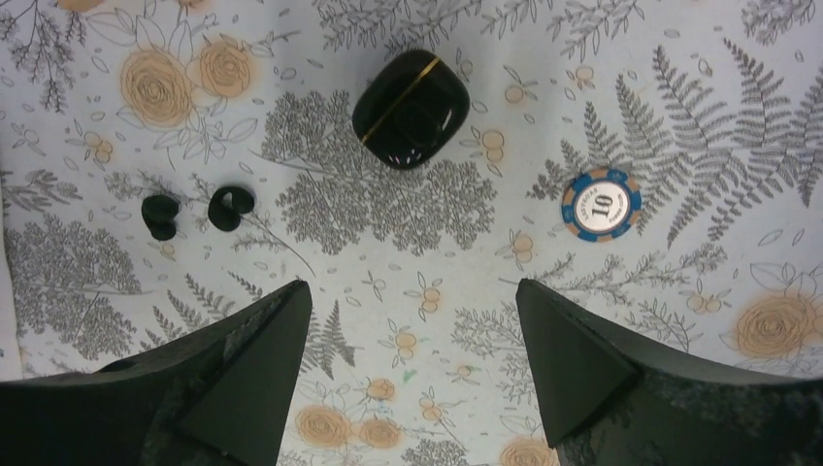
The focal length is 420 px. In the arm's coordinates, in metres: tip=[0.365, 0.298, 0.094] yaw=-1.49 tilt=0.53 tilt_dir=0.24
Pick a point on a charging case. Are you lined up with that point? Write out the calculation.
Charging case: pixel (411, 109)
Where the gripper would land: (429, 215)
Offset right in the image: about -0.006 m
Offset up in the image: about 0.058 m
Image right, in the arm's axes = (cos(yaw), sin(yaw)) = (cos(-1.49), sin(-1.49)) = (0.081, -0.997)
Image up, in the arm's axes = (-sin(yaw), cos(yaw)) = (0.997, 0.081)
Move = offset right * image right + offset up * image up = -0.006 * (0.081, -0.997) + 0.058 * (0.997, 0.081) = (0.057, 0.011) m
Target = tip + move = (0.365, 0.298) + (0.057, 0.011) = (0.422, 0.309) m
Distance to move = sqrt(0.057^2 + 0.011^2) = 0.058 m
Lined up (within 0.02 m)? 0.058 >= 0.02, so no
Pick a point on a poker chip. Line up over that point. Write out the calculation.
Poker chip: pixel (602, 204)
Where the gripper would land: (429, 215)
Offset right in the image: about 0.090 m
Offset up in the image: about 0.009 m
Image right, in the arm's axes = (cos(yaw), sin(yaw)) = (cos(-1.49), sin(-1.49)) = (0.081, -0.997)
Image up, in the arm's axes = (-sin(yaw), cos(yaw)) = (0.997, 0.081)
Move = offset right * image right + offset up * image up = 0.090 * (0.081, -0.997) + 0.009 * (0.997, 0.081) = (0.016, -0.089) m
Target = tip + move = (0.365, 0.298) + (0.016, -0.089) = (0.381, 0.209) m
Distance to move = sqrt(0.016^2 + (-0.089)^2) = 0.090 m
Lined up before moving (within 0.02 m)? 0.090 >= 0.02, so no
